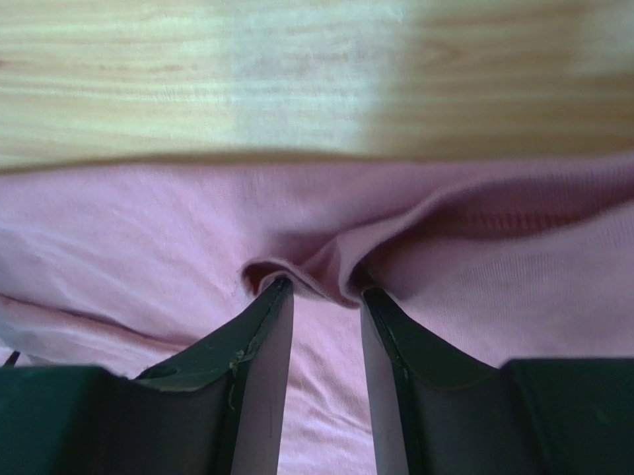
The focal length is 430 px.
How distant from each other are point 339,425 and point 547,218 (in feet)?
0.471

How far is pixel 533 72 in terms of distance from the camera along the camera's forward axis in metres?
0.093

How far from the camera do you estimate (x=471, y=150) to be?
11.0 centimetres

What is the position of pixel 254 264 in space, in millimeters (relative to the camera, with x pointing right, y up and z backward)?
(-23, -10, -162)

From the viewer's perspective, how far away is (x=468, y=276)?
0.126m

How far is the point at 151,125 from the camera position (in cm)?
14.9

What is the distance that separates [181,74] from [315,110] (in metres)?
0.045

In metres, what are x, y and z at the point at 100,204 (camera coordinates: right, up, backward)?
(-0.094, 0.014, -0.186)

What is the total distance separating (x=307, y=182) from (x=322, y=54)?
40mm

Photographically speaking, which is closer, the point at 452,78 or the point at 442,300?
the point at 452,78

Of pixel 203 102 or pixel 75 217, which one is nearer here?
pixel 203 102

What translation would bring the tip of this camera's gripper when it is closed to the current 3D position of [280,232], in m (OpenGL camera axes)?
(-0.015, 0.018, -0.001)

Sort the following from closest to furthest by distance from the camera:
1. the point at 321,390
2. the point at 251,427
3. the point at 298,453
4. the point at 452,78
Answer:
the point at 251,427, the point at 452,78, the point at 321,390, the point at 298,453

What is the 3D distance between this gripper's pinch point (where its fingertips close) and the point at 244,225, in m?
0.036

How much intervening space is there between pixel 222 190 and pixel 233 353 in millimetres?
79

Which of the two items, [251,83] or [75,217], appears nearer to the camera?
[251,83]

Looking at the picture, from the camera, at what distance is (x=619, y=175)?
96 mm

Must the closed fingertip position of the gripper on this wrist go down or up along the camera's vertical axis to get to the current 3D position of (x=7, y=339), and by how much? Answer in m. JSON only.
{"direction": "down", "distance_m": 0.067}

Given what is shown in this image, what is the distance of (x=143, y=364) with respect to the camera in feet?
0.867

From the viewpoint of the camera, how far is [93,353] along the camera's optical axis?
0.946ft

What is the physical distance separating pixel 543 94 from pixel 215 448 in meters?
0.097

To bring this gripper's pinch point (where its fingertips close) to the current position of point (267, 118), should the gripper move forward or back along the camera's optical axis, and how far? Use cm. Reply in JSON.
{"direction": "back", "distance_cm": 2.1}

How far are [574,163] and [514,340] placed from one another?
0.206 feet

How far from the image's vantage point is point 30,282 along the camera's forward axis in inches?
10.48

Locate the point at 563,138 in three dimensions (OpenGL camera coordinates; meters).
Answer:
(0.058, 0.023, -0.099)

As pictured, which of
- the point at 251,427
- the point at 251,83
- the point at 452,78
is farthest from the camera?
the point at 251,83

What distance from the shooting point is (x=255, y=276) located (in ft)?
0.554
